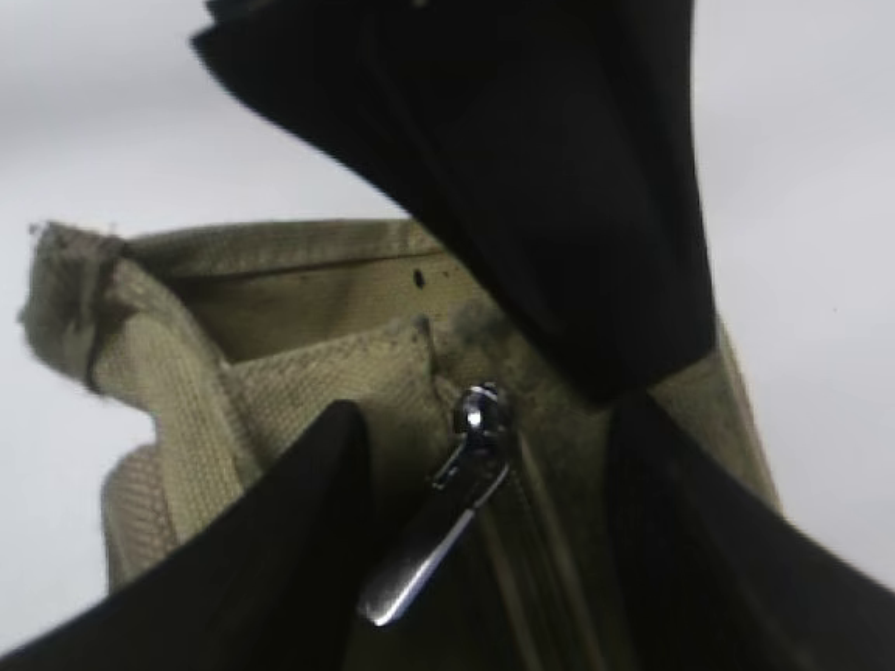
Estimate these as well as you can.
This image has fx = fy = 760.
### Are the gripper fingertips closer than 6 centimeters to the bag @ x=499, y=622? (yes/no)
Yes.

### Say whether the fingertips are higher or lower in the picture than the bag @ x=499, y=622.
Higher.

